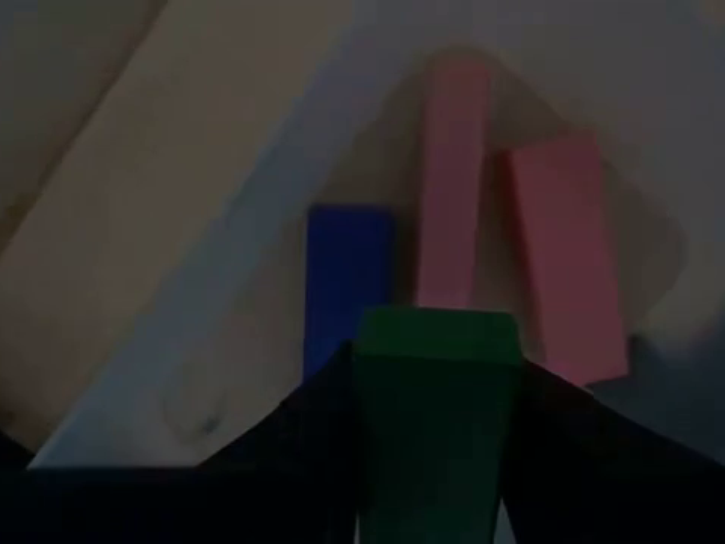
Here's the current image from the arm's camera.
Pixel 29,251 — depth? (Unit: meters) ~0.166 m
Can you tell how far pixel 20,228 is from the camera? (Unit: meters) ~0.164 m
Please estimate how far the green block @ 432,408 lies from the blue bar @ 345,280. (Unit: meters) ~0.070 m
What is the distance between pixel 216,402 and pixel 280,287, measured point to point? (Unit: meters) ~0.050 m
